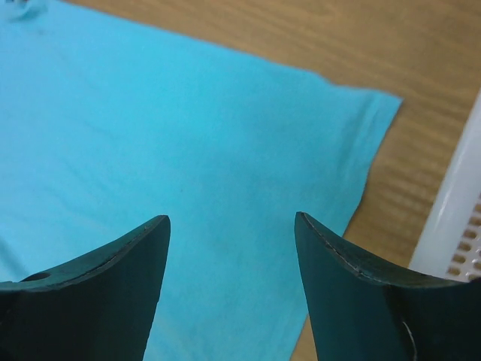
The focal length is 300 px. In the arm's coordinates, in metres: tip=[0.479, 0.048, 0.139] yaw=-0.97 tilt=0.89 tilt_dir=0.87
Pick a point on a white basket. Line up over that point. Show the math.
White basket: at (448, 250)
Spot straight below the gripper: (276, 202)
Gap right in the picture: about 0.100 m
Gap up in the picture: about -0.014 m
Picture right, in the arm's axes = (cos(yaw), sin(yaw)) = (cos(-0.97), sin(-0.97)) = (0.565, -0.825)
Picture up, in the arm's axes = (-sin(yaw), cos(yaw)) = (0.825, 0.565)
Move = gap right * picture right + gap up * picture up = 0.100 * (0.565, -0.825) + (-0.014) * (0.825, 0.565) = (0.045, -0.090) m
New position = tip + move = (0.479, 0.048) + (0.045, -0.090) = (0.524, -0.042) m
Length of the move = sqrt(0.045^2 + (-0.090)^2) = 0.101 m
Lined up before moving (within 0.02 m)? 0.101 >= 0.02, so no
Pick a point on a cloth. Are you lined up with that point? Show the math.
Cloth: at (132, 122)
Spot straight below the gripper: (276, 202)
Gap right in the picture: about -0.141 m
Gap up in the picture: about 0.076 m
Picture right, in the arm's axes = (cos(yaw), sin(yaw)) = (cos(-0.97), sin(-0.97)) = (0.565, -0.825)
Picture up, in the arm's axes = (-sin(yaw), cos(yaw)) = (0.825, 0.565)
Move = gap right * picture right + gap up * picture up = -0.141 * (0.565, -0.825) + 0.076 * (0.825, 0.565) = (-0.017, 0.159) m
New position = tip + move = (0.479, 0.048) + (-0.017, 0.159) = (0.462, 0.207) m
Length of the move = sqrt((-0.017)^2 + 0.159^2) = 0.160 m
Lined up (within 0.02 m)? 0.160 >= 0.02, so no
